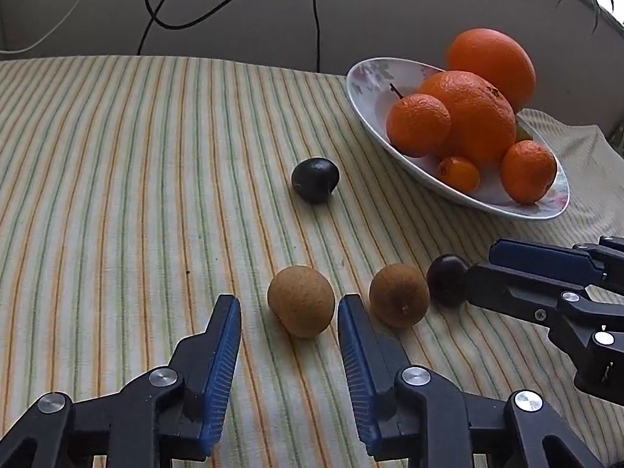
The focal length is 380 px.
(1) If the robot picked up the white plate near 366,83 and carried it over to the striped cloth near 45,222, would it move up or down in the image?
Solution: down
(2) If the robot picked up the white plate near 366,83, which horizontal direction would it need to carry it to reach the striped cloth near 45,222?
Solution: left
(3) in the image, relative to the striped cloth near 45,222, is the tan-brown fruit near 298,294 left or right?
Solution: right
(4) Toward the striped cloth near 45,222: does the white plate near 366,83 go closer to the camera or farther from the camera?
Solution: closer
